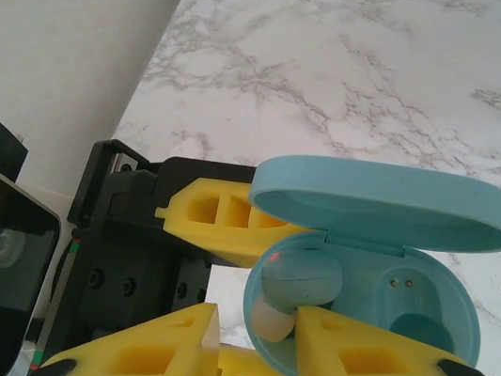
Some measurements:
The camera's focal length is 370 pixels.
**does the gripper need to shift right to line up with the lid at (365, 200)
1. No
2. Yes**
2.

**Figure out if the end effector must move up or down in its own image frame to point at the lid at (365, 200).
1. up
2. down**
1.

